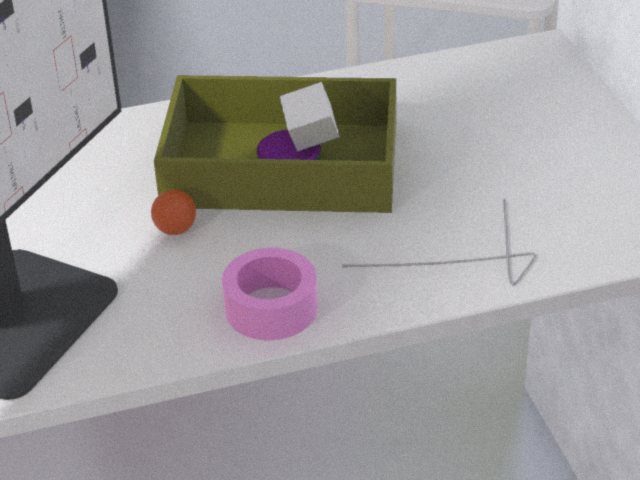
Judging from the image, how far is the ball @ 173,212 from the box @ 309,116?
About 0.7 feet apart.
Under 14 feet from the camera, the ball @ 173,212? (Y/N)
Y.
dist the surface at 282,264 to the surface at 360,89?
The distance is about 1.2 feet.
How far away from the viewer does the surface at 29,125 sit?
5.2 feet from the camera.
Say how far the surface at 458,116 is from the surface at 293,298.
1.6 feet
